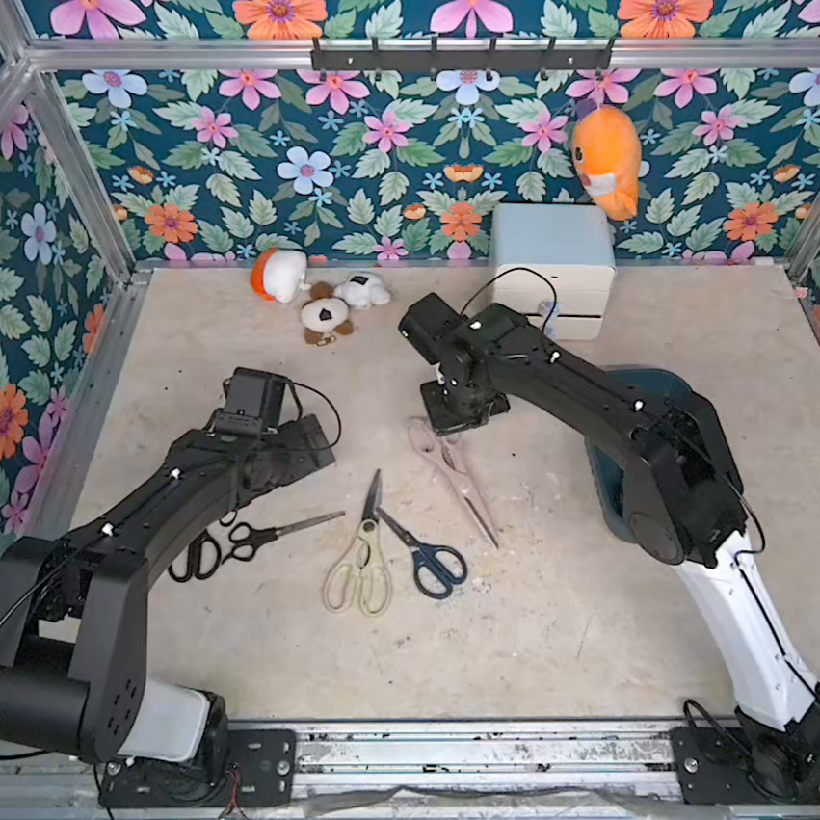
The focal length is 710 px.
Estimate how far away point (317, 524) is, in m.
0.931
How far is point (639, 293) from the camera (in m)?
1.194
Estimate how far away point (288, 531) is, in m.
0.924
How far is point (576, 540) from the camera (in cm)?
91.9
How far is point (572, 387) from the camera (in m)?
0.648
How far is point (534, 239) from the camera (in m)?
1.042
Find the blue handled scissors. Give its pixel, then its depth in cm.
(436, 568), 89.3 cm
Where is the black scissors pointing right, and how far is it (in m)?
(243, 539), 0.914 m
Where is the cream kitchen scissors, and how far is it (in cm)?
(362, 580), 87.8 cm
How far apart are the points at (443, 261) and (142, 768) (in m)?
0.856
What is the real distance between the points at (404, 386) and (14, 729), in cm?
69.9
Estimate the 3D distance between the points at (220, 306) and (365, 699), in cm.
65.4
